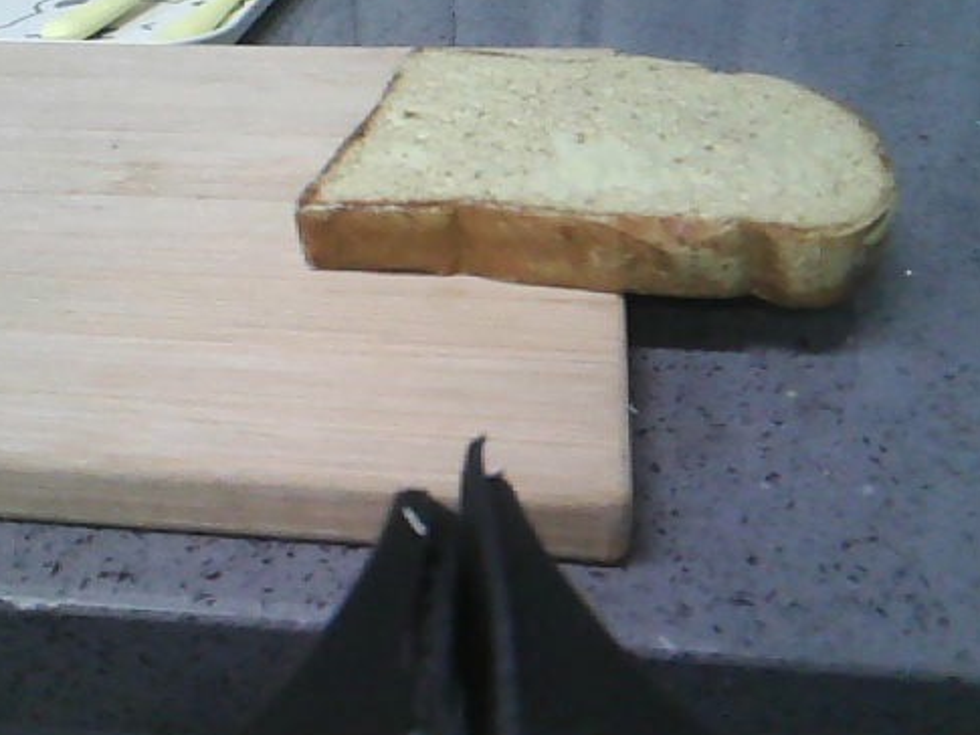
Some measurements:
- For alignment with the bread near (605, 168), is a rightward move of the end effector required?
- Yes.
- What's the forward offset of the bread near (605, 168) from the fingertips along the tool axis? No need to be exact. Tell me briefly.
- To be level with the bread near (605, 168), the gripper must still advance 0.15 m.
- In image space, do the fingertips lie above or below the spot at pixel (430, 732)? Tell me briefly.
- The fingertips appear above the spot at pixel (430, 732) in the shot.
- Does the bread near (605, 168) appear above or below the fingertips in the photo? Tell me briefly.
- In the photo, the bread near (605, 168) is above the fingertips.
